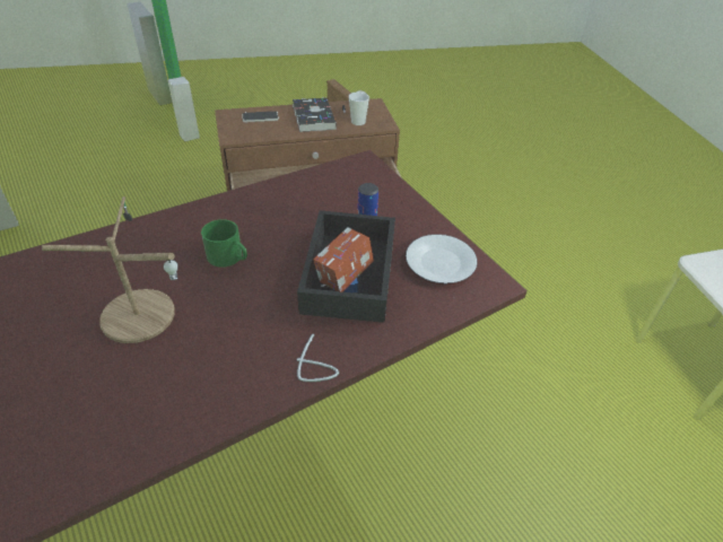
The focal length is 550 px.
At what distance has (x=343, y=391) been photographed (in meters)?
2.071

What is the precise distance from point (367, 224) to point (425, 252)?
169 millimetres

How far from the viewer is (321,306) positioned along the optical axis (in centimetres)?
127.0

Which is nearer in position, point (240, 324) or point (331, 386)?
point (331, 386)

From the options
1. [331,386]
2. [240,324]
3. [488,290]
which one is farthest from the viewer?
[488,290]

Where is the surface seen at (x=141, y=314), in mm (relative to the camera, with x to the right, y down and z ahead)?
(-487, 97, 1267)

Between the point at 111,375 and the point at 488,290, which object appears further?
the point at 488,290

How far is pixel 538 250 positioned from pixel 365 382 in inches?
45.68

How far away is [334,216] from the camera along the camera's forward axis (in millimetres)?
1452

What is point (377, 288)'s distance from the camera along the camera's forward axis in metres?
1.361

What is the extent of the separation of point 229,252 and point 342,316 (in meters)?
0.331

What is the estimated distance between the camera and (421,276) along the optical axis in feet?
4.503

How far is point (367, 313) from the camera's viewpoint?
126.9cm

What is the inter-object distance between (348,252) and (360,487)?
36.04 inches

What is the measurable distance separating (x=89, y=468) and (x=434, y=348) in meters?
1.434

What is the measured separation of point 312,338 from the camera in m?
1.244

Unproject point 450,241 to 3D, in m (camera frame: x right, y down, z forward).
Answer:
(0.239, -0.081, 1.480)

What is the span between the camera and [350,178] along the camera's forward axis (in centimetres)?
170.0

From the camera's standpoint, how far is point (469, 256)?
1.437 metres

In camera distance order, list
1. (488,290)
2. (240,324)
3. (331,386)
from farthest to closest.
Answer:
1. (488,290)
2. (240,324)
3. (331,386)

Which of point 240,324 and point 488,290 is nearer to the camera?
point 240,324

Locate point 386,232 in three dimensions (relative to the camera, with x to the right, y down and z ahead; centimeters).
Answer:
(6.8, -10.4, 146.8)

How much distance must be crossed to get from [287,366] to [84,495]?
0.421 metres
